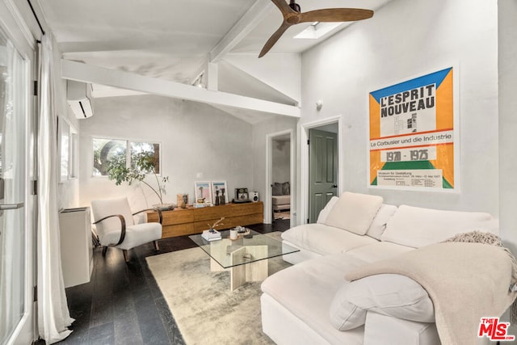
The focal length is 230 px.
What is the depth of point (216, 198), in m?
5.129
